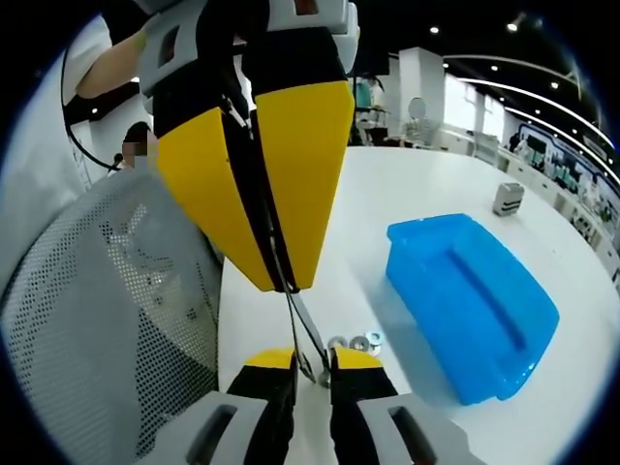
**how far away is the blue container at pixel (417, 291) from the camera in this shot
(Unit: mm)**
144 mm

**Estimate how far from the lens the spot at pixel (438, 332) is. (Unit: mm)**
120 mm

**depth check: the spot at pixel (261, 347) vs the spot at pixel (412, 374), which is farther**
the spot at pixel (261, 347)

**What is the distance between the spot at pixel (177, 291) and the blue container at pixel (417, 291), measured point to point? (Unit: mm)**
206 mm

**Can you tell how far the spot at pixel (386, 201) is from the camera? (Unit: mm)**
322 mm

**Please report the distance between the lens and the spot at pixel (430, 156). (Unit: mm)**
626 mm

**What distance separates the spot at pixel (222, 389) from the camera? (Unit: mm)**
113 mm

